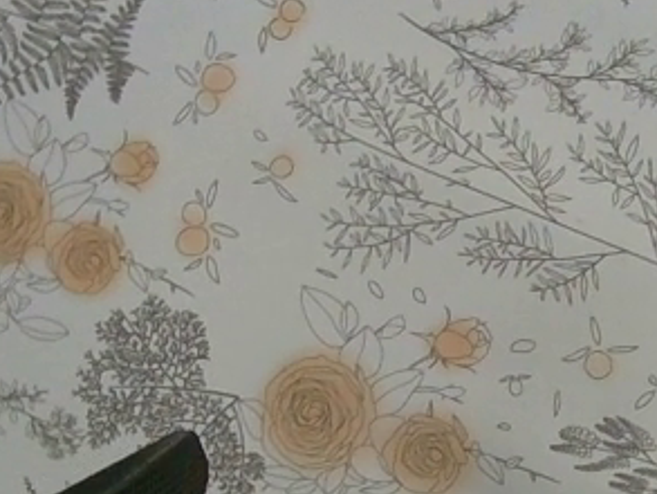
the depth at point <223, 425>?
315 mm.
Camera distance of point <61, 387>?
336 mm.
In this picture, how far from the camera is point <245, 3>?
342 mm.
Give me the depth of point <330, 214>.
317 mm.
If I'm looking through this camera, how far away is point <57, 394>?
337 mm.
